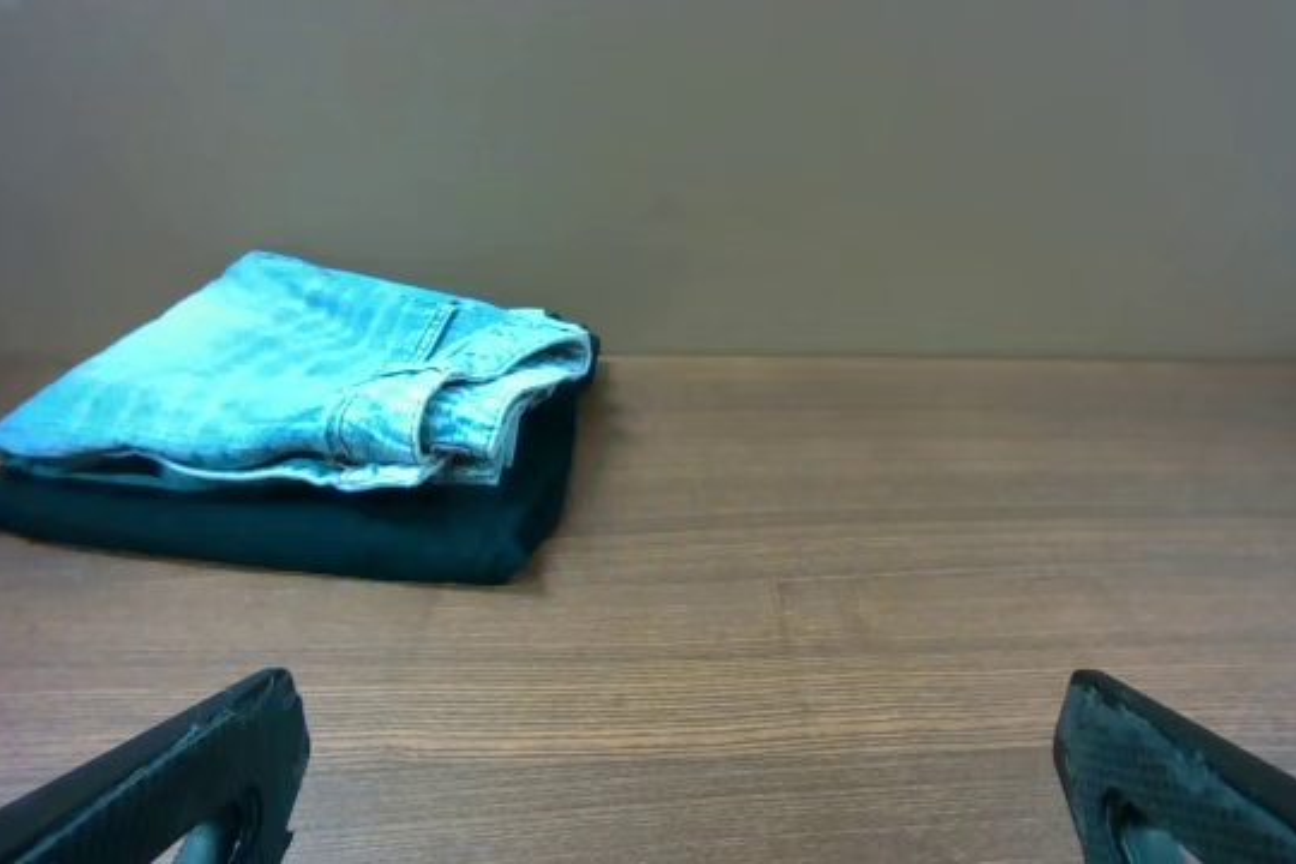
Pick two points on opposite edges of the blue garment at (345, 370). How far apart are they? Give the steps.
Physical span: about 28.4 cm
Edges: (76, 367), (582, 374)
Span in pixels = sqrt((582 - 76)^2 + (374 - 367)^2) = 506 px
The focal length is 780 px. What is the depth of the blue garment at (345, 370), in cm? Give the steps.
Depth = focal length * physical span / span in pixels = 780 * 28.4 / 506 = 43.8 cm
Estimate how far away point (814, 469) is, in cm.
48.7
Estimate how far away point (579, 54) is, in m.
0.516
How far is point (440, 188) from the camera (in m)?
0.556
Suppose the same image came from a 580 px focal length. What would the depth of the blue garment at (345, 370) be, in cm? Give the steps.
Depth = focal length * physical span / span in pixels = 580 * 28.4 / 506 = 32.6 cm
